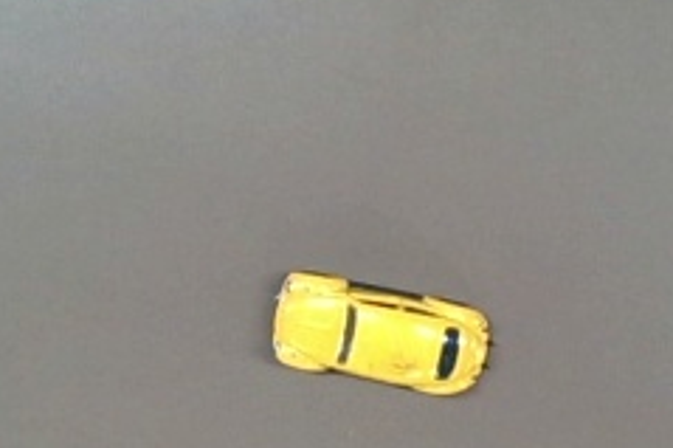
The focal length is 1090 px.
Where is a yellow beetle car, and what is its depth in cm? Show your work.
Position in the image: (375, 333)
Endpoints: (277, 315), (484, 354)
Size in the image = √((484 - 277)² + (354 - 315)²) = 211 px
Actual size ≈ 10.2 cm
Depth = focal length × actual size / size in the image = 1090 × 10.2 / 211 = 52.7 cm
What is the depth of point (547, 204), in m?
0.54
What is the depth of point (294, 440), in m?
0.57
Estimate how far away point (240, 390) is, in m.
0.56
